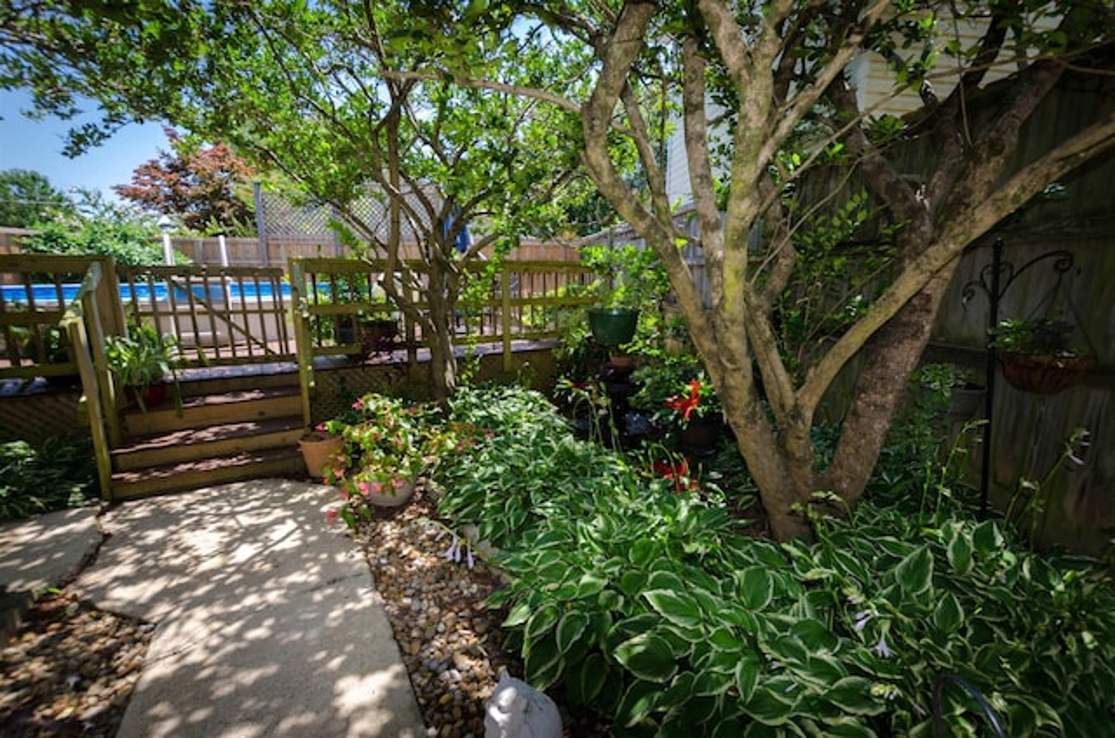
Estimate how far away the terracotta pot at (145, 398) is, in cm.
388.0
